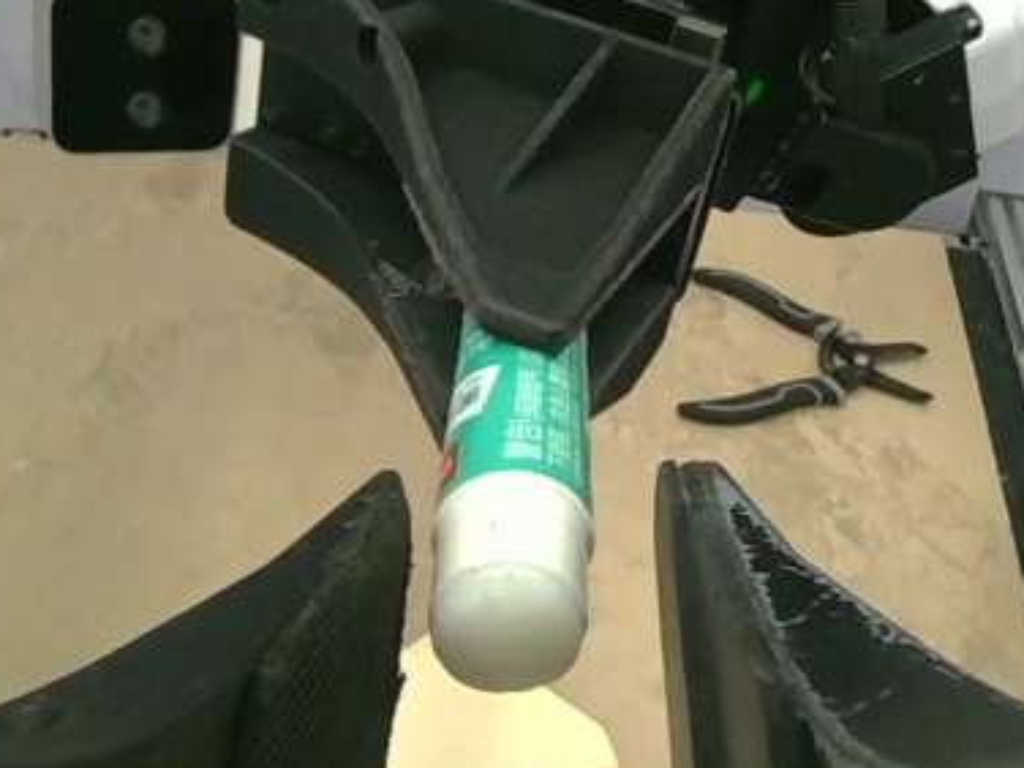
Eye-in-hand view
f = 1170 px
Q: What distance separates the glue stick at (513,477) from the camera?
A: Roughly 14.0 centimeters.
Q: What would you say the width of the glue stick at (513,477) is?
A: Roughly 1.8 centimeters.
